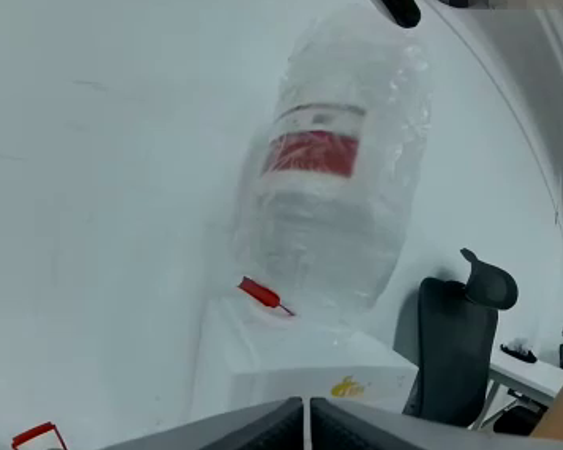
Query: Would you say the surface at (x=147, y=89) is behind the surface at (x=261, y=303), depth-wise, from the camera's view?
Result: Yes.
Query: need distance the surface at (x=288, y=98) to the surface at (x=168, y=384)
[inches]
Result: Around 21.6in.
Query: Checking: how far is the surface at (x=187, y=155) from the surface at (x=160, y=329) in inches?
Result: Around 12.7in.
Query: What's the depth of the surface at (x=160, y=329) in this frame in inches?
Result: Around 15.6in.
